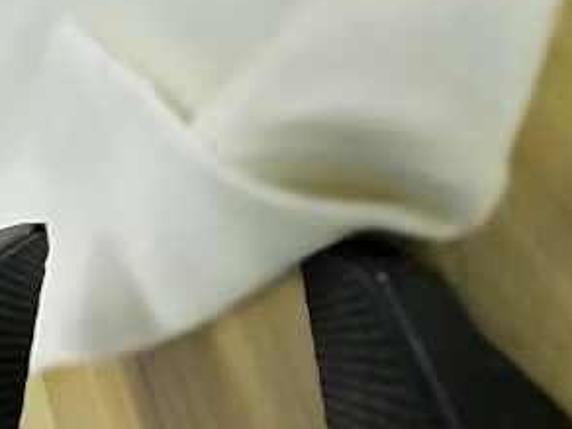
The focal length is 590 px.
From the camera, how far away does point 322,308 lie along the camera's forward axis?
8.8 cm

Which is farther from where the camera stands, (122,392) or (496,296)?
(122,392)

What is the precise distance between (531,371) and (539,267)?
13mm

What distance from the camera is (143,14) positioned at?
111 millimetres

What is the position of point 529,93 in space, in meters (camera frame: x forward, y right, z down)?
(0.083, 0.031, -0.016)

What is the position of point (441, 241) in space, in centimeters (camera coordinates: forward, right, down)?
(8.2, 1.9, 0.3)

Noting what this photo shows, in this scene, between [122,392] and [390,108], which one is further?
[122,392]

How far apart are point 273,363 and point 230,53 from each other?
0.054 meters

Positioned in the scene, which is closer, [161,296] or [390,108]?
[390,108]

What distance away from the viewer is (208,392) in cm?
11.6

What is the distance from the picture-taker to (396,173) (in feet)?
0.265

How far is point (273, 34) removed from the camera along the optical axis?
0.309 feet

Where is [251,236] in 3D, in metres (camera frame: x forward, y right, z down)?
(0.090, -0.005, 0.003)

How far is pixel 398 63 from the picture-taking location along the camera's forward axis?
0.275 feet

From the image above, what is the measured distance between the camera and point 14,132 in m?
0.141

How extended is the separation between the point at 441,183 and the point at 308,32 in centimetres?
2.8

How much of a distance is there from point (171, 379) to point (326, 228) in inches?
2.27

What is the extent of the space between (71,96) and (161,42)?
29 mm

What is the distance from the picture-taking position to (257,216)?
8.9 centimetres

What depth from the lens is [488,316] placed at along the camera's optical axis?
0.086 meters
